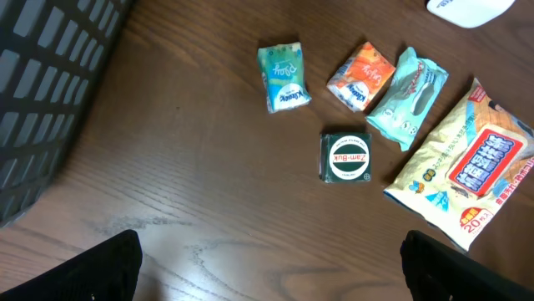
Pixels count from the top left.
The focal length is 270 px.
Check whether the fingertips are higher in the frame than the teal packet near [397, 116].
No.
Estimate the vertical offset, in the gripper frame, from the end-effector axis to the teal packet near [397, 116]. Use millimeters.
In the gripper frame, the vertical correction needed to align with the teal packet near [397, 116] is 39 mm down.
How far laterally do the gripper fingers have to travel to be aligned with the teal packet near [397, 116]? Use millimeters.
Taken left-right from the claw, the teal packet near [397, 116] is located 162 mm to the right.
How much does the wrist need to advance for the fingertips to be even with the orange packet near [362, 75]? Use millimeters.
Moving straight along its axis, the tool tip reaches the level of the orange packet near [362, 75] after 268 mm.
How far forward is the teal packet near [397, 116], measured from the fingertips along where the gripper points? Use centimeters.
In the pointing direction, the distance still to close between the jaws and the teal packet near [397, 116] is 25.6 cm.
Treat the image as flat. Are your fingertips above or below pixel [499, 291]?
The fingertips appear above pixel [499, 291] in the image.
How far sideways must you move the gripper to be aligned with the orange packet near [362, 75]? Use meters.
The side-to-side move that centers the gripper on the orange packet near [362, 75] is 0.114 m to the right.
